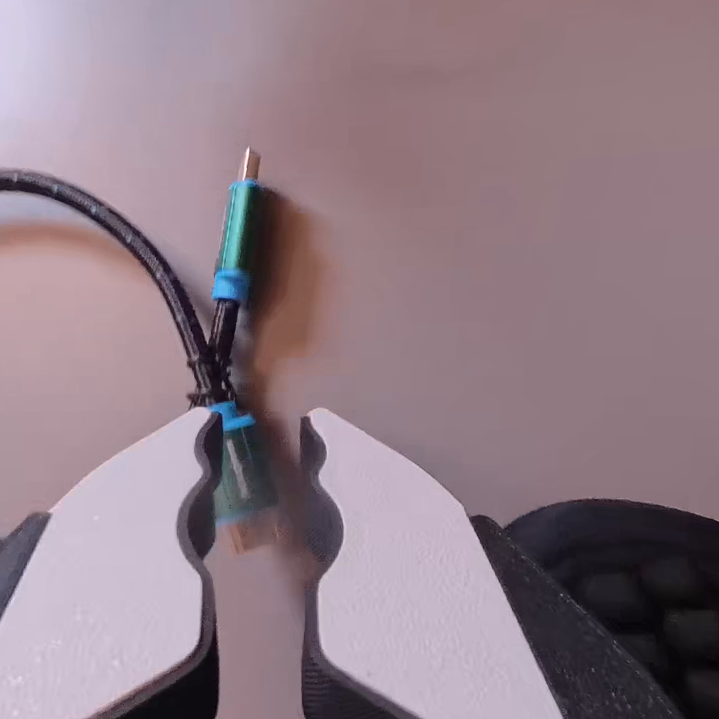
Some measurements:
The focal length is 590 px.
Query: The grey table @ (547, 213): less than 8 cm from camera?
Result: No.
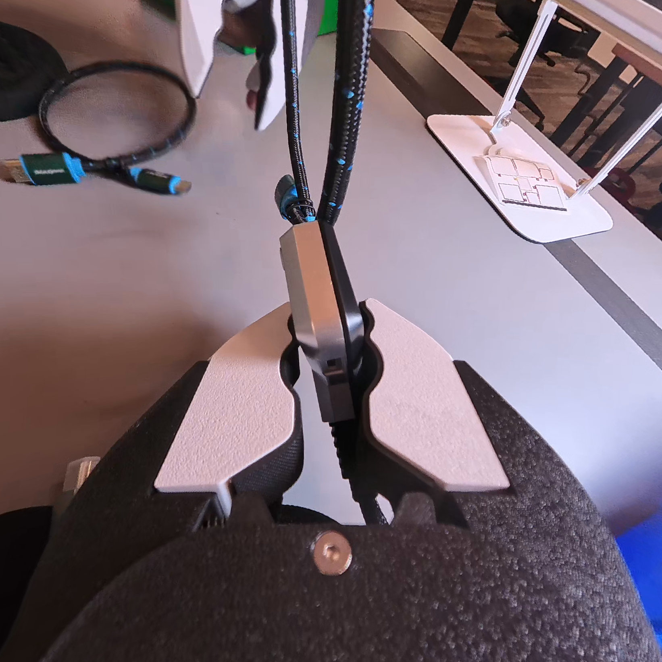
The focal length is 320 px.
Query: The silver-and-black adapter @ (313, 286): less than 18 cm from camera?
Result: Yes.
